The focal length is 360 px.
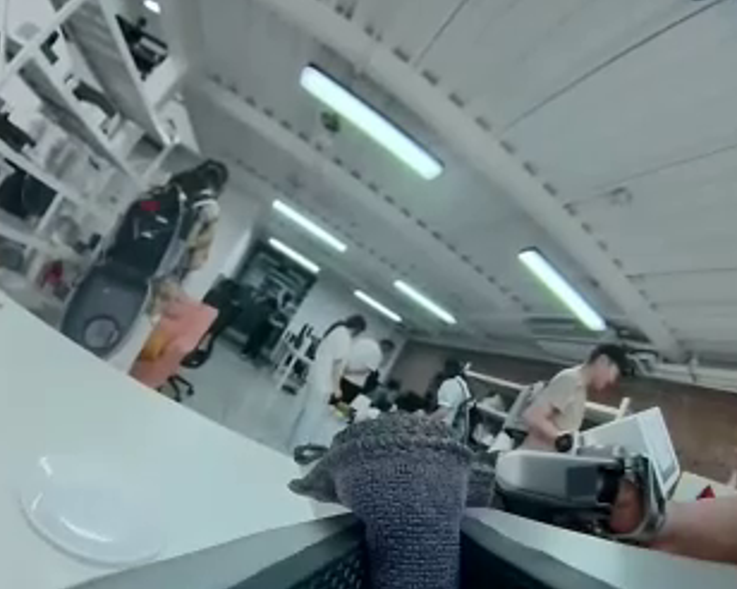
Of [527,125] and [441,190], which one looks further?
[441,190]

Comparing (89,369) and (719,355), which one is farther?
(719,355)

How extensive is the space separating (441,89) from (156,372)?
278.0 cm

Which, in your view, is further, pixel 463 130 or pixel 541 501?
pixel 463 130

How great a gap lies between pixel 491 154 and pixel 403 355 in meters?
4.077

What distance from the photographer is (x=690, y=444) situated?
2635mm

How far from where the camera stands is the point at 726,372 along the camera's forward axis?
7.952 ft

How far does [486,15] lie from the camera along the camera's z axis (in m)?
1.716

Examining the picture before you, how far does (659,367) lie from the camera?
3.160m

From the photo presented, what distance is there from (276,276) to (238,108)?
93.79 inches

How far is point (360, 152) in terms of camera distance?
3815 mm

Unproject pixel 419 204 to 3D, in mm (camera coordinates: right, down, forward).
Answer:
(587, -1051, 4141)

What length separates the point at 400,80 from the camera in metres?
2.368

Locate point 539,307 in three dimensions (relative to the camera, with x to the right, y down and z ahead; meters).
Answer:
(2.371, 0.157, 4.696)

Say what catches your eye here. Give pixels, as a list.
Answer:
- plate [89,501]
- dark grey cloth [403,554]

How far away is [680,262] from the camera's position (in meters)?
2.352

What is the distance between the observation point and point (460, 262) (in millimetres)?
4755

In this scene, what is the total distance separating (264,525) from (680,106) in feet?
8.071
